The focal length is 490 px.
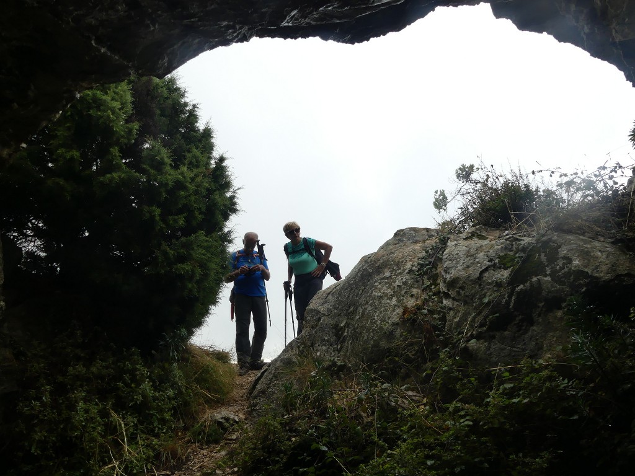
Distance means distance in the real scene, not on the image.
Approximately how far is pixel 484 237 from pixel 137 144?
18.1ft

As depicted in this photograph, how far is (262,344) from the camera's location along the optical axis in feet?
30.6

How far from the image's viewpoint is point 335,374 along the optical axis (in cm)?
624

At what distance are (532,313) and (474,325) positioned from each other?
1.96 feet

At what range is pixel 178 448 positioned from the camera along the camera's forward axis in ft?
19.4

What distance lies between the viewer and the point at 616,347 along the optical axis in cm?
343

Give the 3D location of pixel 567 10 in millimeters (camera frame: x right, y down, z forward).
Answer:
(2405, -2184, 4699)

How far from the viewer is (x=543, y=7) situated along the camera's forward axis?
5.00m

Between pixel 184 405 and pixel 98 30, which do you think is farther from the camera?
pixel 184 405

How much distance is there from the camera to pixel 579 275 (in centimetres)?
475

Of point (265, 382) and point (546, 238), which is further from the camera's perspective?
point (265, 382)

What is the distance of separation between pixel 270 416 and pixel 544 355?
269 cm

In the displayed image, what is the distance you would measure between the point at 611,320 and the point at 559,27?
315cm

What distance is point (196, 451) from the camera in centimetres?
605

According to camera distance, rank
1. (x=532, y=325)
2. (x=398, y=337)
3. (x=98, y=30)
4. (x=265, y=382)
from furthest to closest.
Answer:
(x=265, y=382)
(x=398, y=337)
(x=532, y=325)
(x=98, y=30)

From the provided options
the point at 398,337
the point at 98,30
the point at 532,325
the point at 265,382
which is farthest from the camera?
the point at 265,382

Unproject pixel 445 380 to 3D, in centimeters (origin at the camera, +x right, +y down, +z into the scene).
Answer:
(118, 131, 449)

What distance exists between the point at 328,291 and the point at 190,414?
9.31 ft

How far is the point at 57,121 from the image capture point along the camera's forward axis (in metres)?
6.72

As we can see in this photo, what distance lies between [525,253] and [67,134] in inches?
236

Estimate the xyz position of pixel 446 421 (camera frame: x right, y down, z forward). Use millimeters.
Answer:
(981, 1401, 3727)

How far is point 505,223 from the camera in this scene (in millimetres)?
6965
